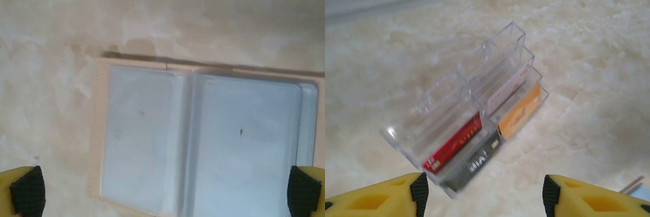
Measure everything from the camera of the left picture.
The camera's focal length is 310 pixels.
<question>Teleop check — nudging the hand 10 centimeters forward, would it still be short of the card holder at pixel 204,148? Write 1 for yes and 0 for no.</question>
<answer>0</answer>
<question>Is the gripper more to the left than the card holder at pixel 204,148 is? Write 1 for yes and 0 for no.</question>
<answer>1</answer>
